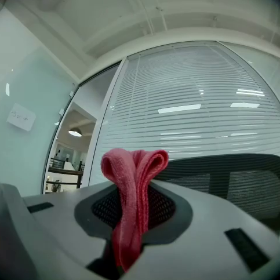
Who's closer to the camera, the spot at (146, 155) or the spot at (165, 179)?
The spot at (146, 155).
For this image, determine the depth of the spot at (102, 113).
50 cm.
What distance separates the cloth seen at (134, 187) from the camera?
7 cm.
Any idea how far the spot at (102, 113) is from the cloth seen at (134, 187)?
52 cm.
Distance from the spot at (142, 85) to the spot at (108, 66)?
81 cm.
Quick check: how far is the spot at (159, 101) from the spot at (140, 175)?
43 cm.
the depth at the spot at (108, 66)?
89 cm.
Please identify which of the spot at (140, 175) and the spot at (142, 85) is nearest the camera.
The spot at (140, 175).
